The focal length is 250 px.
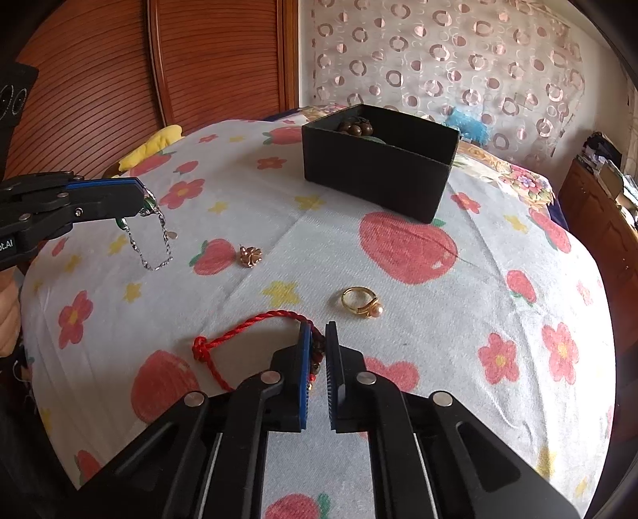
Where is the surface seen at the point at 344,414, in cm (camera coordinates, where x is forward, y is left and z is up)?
(6.9, -0.9, -4.7)

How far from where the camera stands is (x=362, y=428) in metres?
0.067

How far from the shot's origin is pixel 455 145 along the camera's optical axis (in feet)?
0.620

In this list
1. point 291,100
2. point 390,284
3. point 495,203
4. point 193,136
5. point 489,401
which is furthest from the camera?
point 291,100

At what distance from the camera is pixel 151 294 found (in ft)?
0.476

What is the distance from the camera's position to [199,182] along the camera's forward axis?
237mm

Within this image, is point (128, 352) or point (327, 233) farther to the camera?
point (327, 233)

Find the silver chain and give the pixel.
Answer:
(154, 248)

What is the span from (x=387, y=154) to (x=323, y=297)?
115 mm

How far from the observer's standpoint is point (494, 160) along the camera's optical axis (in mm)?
923

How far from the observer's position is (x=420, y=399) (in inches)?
2.79

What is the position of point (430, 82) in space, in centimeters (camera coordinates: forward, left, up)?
(132.6, -86.6, 142.7)

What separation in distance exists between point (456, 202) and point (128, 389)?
1.015 feet

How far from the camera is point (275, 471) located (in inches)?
3.30

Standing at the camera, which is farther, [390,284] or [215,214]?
[215,214]

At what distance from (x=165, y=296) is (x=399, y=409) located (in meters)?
0.154

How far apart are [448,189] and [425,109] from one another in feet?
6.199

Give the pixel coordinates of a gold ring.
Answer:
(361, 304)

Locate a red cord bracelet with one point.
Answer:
[247,325]

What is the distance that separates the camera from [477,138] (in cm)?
135.9
